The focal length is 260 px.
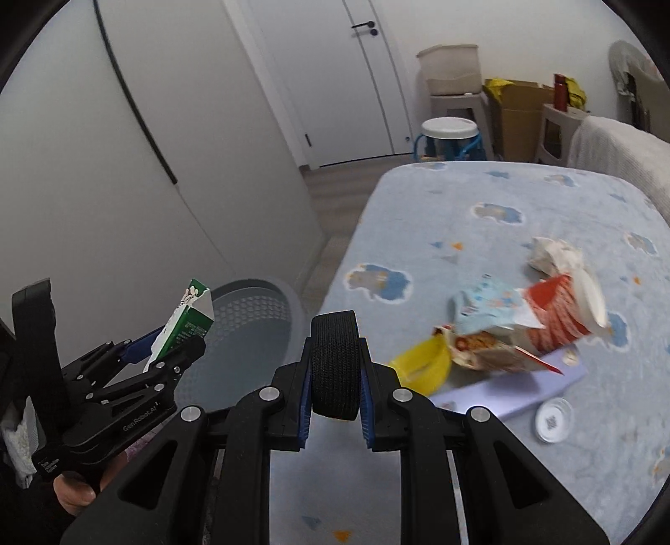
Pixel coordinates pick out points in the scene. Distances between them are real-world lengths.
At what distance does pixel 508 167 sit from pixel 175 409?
0.634 m

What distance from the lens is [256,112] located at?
0.719 metres

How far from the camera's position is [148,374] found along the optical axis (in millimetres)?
128

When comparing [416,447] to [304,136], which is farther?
[304,136]

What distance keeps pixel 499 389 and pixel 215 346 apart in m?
0.443

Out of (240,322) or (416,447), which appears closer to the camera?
(416,447)

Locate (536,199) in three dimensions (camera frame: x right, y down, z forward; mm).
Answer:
(345, -139, 325)

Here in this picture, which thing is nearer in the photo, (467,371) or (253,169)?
(467,371)

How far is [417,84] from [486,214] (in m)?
1.476

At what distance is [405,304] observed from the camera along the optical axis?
0.922 feet

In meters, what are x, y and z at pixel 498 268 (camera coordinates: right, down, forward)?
(0.199, -0.015, 0.270)

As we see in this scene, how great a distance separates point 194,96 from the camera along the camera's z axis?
48.6cm

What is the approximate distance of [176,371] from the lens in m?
0.150

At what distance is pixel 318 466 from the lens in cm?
18.5

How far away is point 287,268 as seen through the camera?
0.952 metres

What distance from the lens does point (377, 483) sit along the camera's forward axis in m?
0.162

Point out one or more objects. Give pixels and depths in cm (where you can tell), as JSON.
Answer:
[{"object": "snack wrapper", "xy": [486, 348], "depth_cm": 15.5}, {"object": "carton", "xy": [184, 323], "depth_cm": 17.5}, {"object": "lilac box", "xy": [511, 394], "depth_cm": 14.1}, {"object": "white cap", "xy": [553, 419]}, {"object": "red paper cup", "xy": [561, 310]}, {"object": "yellow lid", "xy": [423, 365]}]

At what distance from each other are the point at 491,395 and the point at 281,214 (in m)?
0.877
